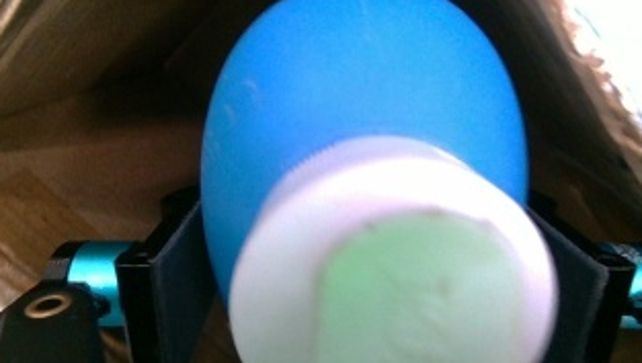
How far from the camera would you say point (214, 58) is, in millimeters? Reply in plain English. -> The distance between the lens and point (214, 58) is 218 mm.
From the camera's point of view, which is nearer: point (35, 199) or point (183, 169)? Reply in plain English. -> Looking at point (35, 199) and point (183, 169), what sits nearer the lens is point (35, 199).
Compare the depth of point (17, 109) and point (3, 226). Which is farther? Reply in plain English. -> In this photo, of point (17, 109) and point (3, 226), the more distant one is point (17, 109).
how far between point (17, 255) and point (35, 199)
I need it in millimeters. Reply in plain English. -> distance from point (17, 255) to point (35, 199) is roughly 18 mm
